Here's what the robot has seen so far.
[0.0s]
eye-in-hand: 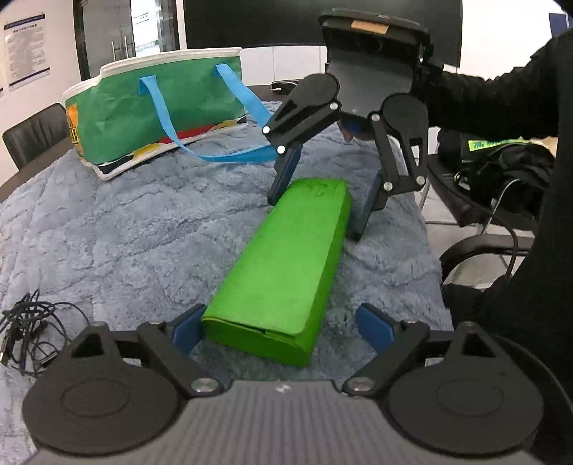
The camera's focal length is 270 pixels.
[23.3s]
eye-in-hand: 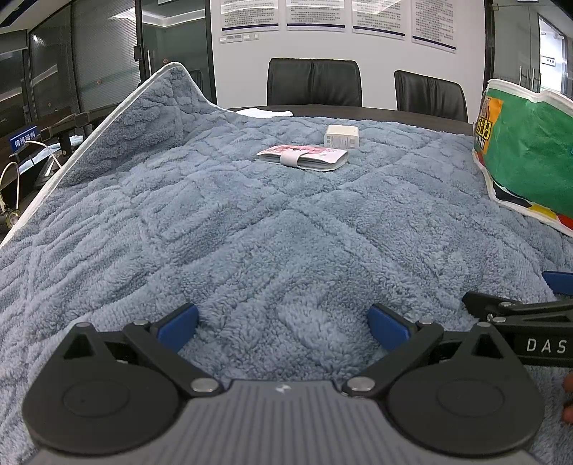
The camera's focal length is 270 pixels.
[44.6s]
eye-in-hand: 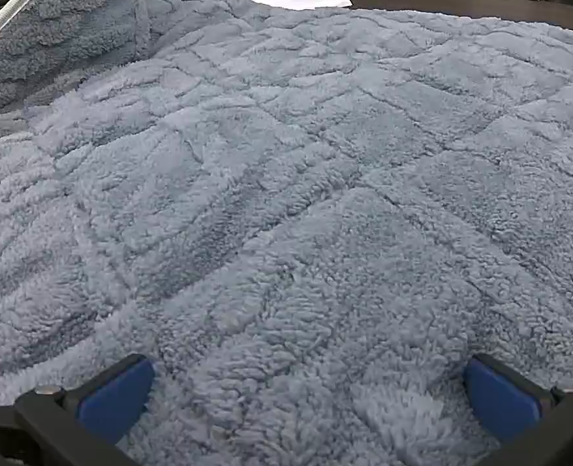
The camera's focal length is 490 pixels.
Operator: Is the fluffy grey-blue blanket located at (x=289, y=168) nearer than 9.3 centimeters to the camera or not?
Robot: No
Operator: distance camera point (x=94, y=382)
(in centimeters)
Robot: 10.4 centimeters
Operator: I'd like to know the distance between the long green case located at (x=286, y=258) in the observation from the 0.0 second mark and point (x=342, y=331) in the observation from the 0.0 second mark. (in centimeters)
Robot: 5.0 centimeters
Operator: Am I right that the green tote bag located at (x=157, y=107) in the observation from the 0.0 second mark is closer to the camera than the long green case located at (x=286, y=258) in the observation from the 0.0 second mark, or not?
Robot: No
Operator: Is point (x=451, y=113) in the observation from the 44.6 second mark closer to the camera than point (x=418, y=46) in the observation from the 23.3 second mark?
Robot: Yes
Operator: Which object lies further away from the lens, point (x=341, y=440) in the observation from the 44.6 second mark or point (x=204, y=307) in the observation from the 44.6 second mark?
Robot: Point (x=204, y=307) in the observation from the 44.6 second mark
